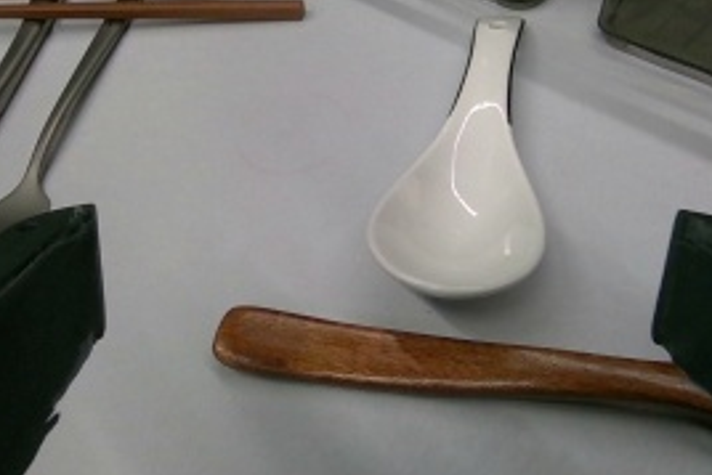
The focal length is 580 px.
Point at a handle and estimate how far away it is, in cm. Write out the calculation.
Location: (274, 343)
Opposite edges: (474, 394), (481, 344)
Size in pixels = √((481 - 474)² + (394 - 344)²) = 50 px
Physical size ≈ 1.1 cm
Depth = focal length · physical size / size in pixels = 580 · 1.1 / 50 = 12.8 cm
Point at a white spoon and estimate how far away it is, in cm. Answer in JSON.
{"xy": [458, 226], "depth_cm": 14.6}
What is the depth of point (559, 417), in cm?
12.3
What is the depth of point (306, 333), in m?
0.140
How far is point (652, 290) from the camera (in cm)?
13.9
